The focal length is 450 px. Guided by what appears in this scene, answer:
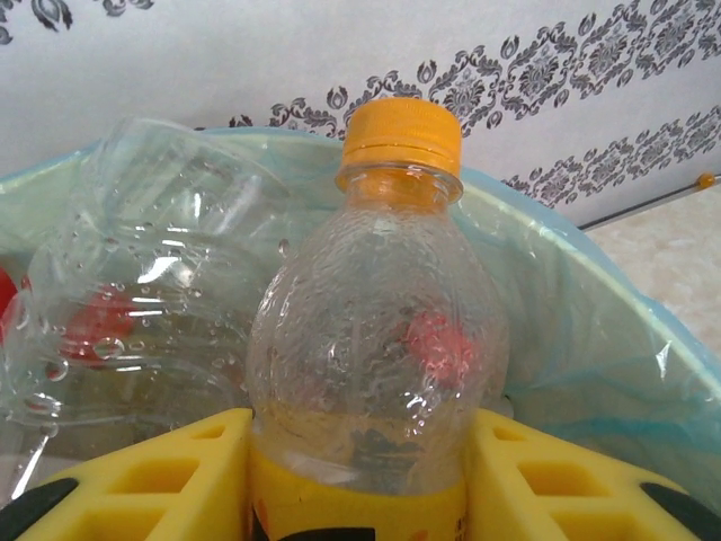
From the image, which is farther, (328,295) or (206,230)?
(206,230)

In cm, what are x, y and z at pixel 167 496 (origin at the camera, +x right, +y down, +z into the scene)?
(-2.6, 3.1, 6.1)

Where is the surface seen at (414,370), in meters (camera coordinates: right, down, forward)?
(0.010, 0.016, 0.075)

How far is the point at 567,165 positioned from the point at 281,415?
1.360ft

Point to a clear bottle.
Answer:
(377, 339)

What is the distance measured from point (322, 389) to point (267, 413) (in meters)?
0.012

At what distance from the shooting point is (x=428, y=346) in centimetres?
7.7

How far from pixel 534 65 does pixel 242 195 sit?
244 millimetres

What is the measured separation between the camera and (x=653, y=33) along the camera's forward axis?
1.056 ft

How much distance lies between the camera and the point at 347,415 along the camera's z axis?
72 mm

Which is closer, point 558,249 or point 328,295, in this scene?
point 328,295

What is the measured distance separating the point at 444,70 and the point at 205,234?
192 millimetres

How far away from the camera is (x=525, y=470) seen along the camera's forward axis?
0.069 m

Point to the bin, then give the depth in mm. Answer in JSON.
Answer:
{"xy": [597, 339], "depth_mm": 107}

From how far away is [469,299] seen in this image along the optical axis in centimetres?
8.6

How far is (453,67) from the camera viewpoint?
281 millimetres

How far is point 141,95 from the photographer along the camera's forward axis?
22.2cm

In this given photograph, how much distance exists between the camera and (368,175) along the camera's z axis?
0.333 feet

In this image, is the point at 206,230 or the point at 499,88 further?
the point at 499,88
